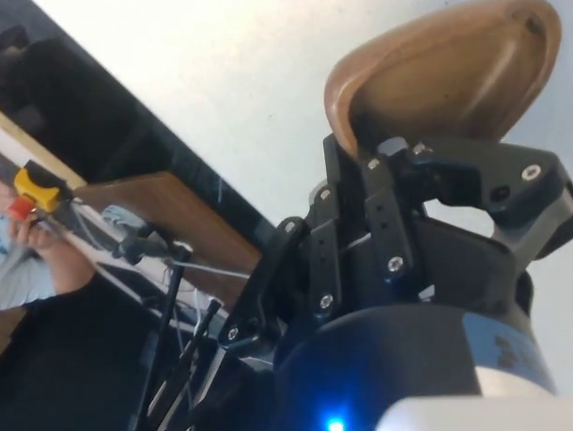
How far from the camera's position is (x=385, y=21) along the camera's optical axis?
0.331m

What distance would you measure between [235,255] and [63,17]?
48.0 cm

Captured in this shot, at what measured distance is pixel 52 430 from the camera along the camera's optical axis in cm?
231.2

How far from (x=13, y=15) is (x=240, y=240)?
1167 millimetres

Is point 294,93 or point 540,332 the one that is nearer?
point 294,93

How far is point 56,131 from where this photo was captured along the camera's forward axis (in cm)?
137.5

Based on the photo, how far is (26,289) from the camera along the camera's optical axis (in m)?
1.635

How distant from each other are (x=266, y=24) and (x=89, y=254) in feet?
4.318

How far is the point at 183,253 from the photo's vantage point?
101.4cm

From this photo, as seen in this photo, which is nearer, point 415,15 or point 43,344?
point 415,15

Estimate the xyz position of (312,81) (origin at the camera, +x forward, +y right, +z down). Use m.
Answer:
(0.408, 0.018, -0.095)

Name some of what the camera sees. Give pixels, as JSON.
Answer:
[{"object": "cup", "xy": [444, 71]}]

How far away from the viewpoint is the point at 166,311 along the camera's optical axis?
1000 millimetres

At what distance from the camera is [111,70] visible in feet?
1.773

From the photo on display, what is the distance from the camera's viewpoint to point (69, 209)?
1223 mm

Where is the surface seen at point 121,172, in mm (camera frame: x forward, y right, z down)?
(1132, -325, -84)

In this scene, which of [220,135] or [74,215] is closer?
[220,135]

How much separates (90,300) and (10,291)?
113.1 cm
